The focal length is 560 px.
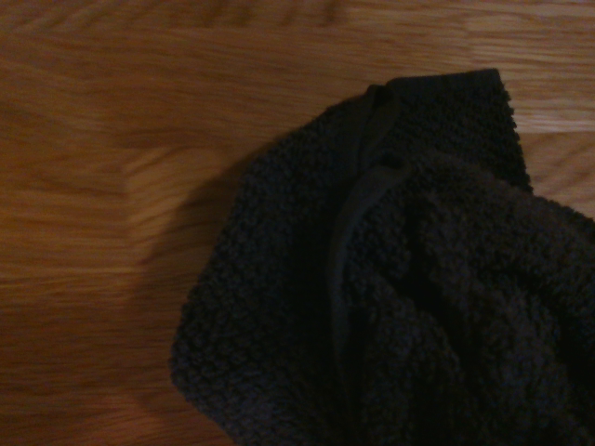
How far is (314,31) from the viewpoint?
0.221 metres

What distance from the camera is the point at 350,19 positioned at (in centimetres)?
22.3
